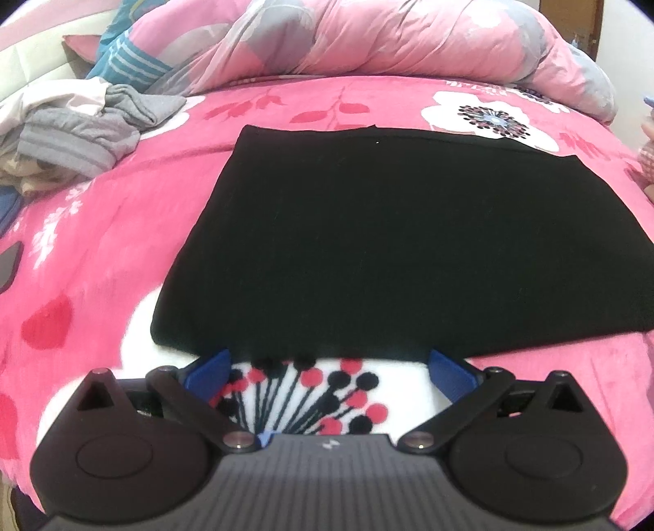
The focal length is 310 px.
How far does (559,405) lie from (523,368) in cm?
8.1

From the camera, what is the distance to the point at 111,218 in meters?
0.233

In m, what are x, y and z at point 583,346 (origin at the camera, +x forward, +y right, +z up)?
(0.147, 0.166, -0.042)

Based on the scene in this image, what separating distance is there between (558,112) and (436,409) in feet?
2.583

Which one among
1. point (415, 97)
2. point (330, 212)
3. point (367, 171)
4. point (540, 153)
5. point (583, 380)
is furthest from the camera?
point (415, 97)

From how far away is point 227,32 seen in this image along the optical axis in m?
0.417

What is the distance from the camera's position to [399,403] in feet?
0.447

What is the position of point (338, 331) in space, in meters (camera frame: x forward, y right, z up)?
(0.160, 0.005, -0.026)

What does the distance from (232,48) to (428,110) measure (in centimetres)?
37.7

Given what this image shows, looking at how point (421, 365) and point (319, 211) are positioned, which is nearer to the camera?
point (421, 365)

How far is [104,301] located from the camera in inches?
6.59

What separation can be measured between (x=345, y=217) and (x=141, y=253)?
0.515 ft

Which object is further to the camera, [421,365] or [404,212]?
[404,212]

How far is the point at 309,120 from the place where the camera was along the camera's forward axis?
372 mm

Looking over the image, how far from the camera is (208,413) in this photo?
0.224 feet

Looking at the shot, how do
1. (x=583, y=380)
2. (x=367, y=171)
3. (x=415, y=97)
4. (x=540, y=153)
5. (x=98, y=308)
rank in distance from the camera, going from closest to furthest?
(x=583, y=380), (x=98, y=308), (x=367, y=171), (x=540, y=153), (x=415, y=97)

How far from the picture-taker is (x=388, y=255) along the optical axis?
196 mm

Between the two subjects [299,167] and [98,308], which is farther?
[299,167]

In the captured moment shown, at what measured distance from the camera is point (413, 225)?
21.6cm

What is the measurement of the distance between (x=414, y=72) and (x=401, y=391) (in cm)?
63.7

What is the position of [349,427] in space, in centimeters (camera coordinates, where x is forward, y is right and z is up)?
(12.9, 0.9, -6.6)

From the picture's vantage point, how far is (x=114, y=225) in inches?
8.88

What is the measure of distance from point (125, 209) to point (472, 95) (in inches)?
23.56
